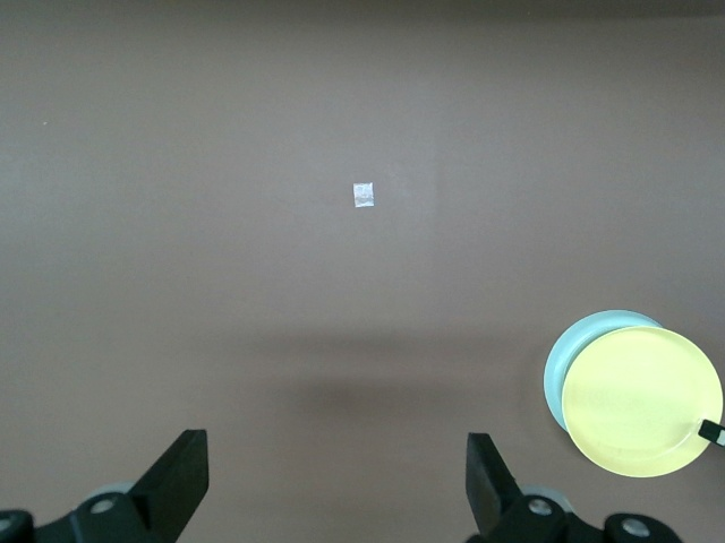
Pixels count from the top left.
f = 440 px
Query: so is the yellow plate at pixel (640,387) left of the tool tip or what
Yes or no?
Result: No
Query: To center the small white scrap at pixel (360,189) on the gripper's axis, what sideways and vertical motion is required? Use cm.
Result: 0.3 cm right / 13.7 cm up
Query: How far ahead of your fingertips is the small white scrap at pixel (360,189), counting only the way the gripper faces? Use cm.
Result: Roughly 39.9 cm
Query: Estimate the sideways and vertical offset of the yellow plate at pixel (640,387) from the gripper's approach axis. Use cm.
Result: 30.7 cm right / 8.5 cm down
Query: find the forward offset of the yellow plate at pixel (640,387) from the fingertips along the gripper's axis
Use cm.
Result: Roughly 30.1 cm
